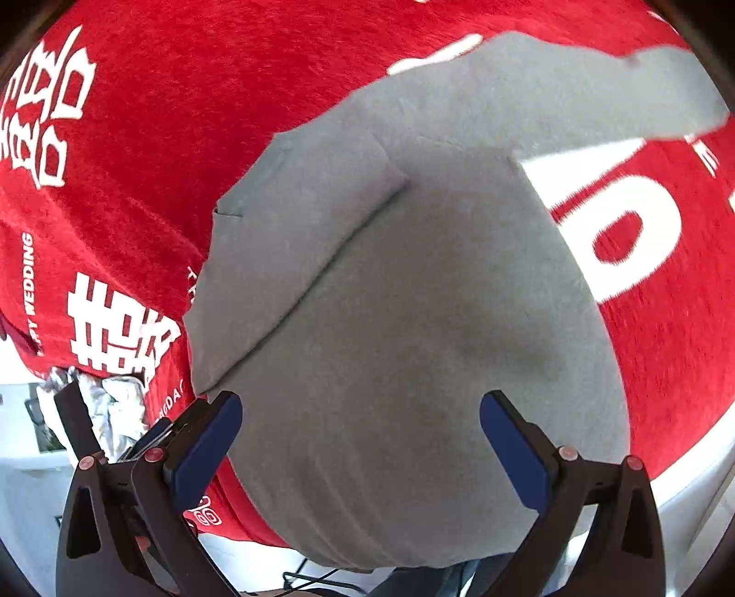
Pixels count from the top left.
(1) Depth to the surface at (x=322, y=303), please. Report lengths in cm. Answer in JSON.
Solution: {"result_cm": 22.5}
(2) Depth reading at the surface at (x=378, y=169) (cm)? Answer in JSON.
Solution: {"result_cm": 20.7}
(3) Give me the range from the camera to the surface at (x=408, y=250). Report lengths in cm. Answer in JSON.
Solution: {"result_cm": 18.6}
(4) Tell me how far it is between the surface at (x=378, y=169) and the surface at (x=143, y=189). Report lengths in cm. Answer in JSON.
Solution: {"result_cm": 32.2}
(5) How far apart, point to point, are the surface at (x=347, y=112) and the surface at (x=421, y=319) (cm)? Answer in JSON.
Solution: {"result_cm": 22.7}
(6) Is the surface at (x=143, y=189) nearer the camera than the surface at (x=421, y=319) is? Answer in JSON.
Solution: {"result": false}
(7) I need the actual distance from the surface at (x=322, y=303) to the surface at (x=408, y=250), not the on-screen one. Report lengths in cm. Answer in JSON.
Solution: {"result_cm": 8.2}
(8) What's the camera's distance to the surface at (x=304, y=138) (cm)? Answer in JSON.
Solution: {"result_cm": 27.2}
